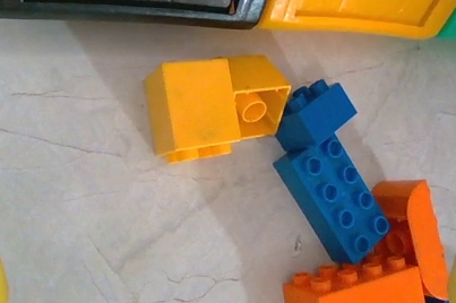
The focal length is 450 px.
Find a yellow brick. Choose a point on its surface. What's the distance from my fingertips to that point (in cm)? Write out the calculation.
Where the fingertips would meet: pixel (227, 273), depth ≈ 9.3 cm
Yellow brick: pixel (196, 107), depth ≈ 19.2 cm
Forward = object depth - fingertip depth = 19.2 - 9.3 = 9.9 cm
Right of the fingertips ≈ -1.2 cm
Down from the fingertips ≈ -3.4 cm
Total distance = √(forward² + right² + down²) = √(9.9² + (-1.2)² + (-3.4)²) = 10.5 cm
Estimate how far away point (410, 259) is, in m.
0.231
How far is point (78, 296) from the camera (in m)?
0.189
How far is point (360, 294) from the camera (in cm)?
20.9
